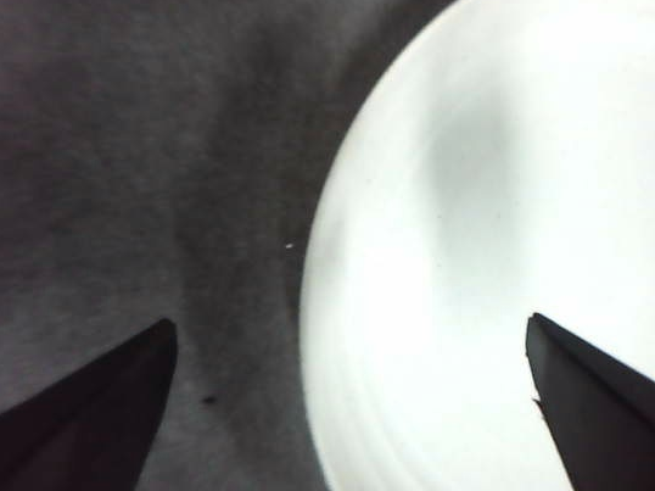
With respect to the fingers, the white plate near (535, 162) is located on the right.
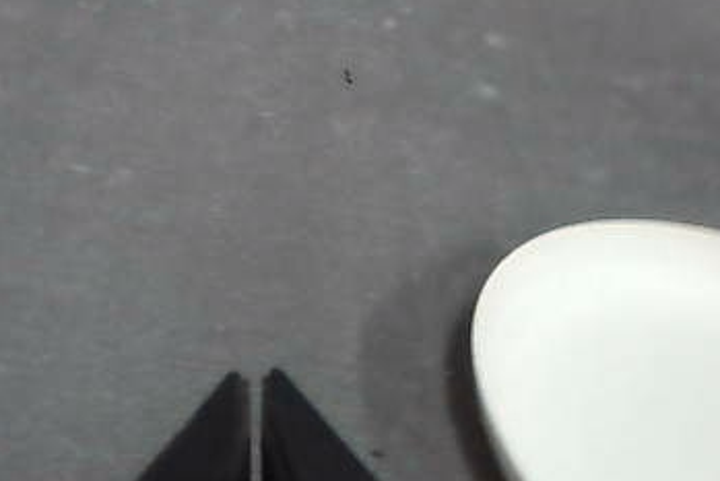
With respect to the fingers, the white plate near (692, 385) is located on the right.
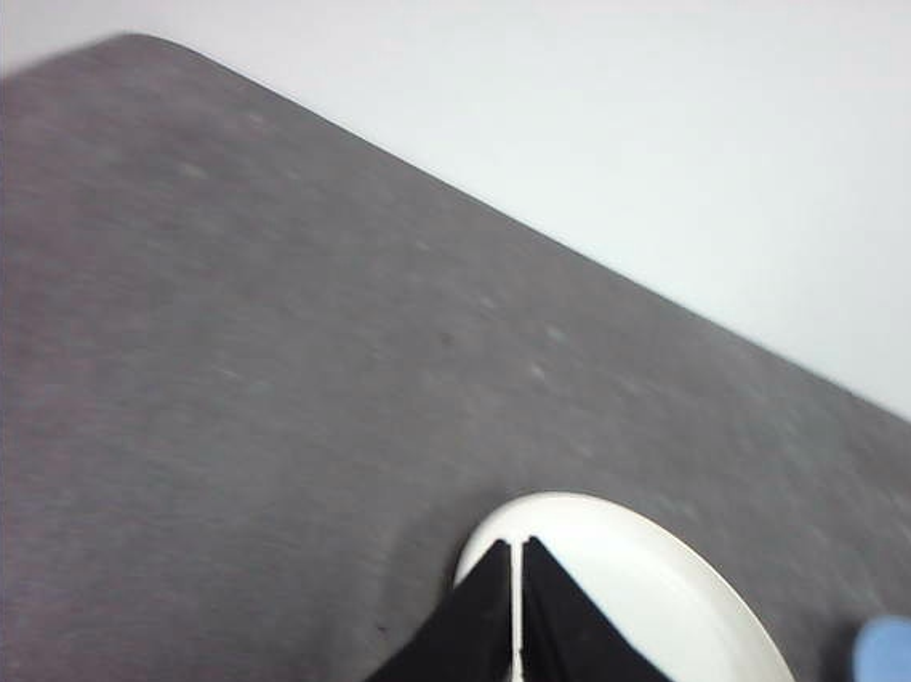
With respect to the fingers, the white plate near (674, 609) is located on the right.
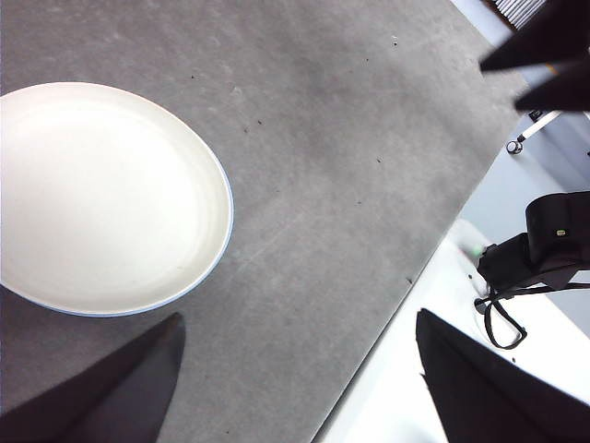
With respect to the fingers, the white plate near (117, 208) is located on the left.
